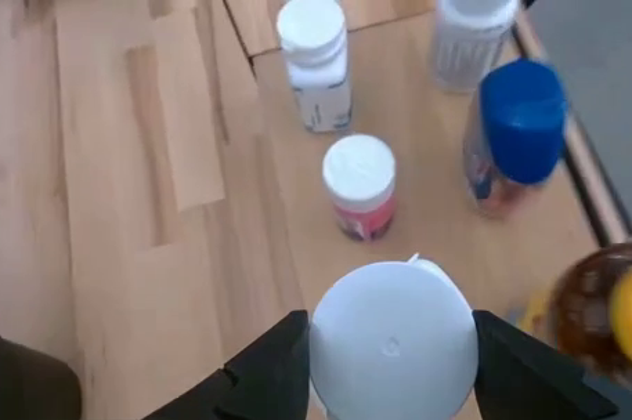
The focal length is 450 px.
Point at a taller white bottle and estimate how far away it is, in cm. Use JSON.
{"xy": [316, 62], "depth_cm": 26.2}
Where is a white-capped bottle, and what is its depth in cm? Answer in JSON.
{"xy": [393, 350], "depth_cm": 10.2}
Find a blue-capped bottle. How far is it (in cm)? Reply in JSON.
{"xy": [516, 131], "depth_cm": 22.2}
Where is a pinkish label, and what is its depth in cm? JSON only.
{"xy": [365, 223], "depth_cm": 26.3}
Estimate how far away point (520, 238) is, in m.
0.298
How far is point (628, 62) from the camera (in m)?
1.309
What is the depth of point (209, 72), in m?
0.408
